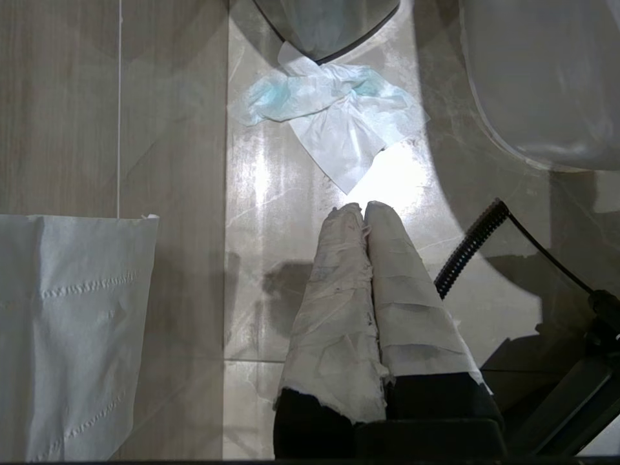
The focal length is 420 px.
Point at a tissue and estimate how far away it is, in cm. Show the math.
Location: (351, 113)
Opposite edges: (304, 148), (359, 66)
Span in pixels = sqrt((359 - 304)^2 + (148 - 66)^2) = 99 px
Actual span: about 14.0 cm
Distance from the camera = focal length * actual span / span in pixels = 420 * 14.0 / 99 = 59.4 cm
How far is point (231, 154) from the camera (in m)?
0.61
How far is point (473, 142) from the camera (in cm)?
59.3
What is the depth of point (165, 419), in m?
0.44
